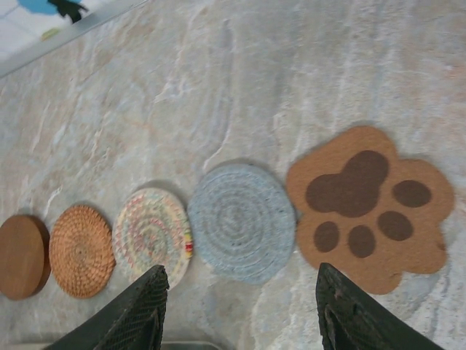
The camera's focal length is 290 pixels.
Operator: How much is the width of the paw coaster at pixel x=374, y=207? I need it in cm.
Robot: I'd estimate 11.7 cm.
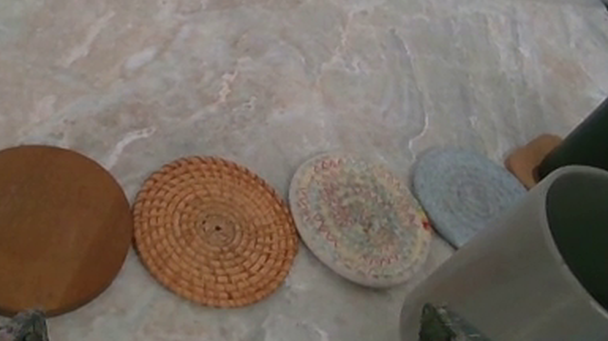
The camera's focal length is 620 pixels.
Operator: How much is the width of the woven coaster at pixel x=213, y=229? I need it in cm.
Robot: I'd estimate 10.5 cm.
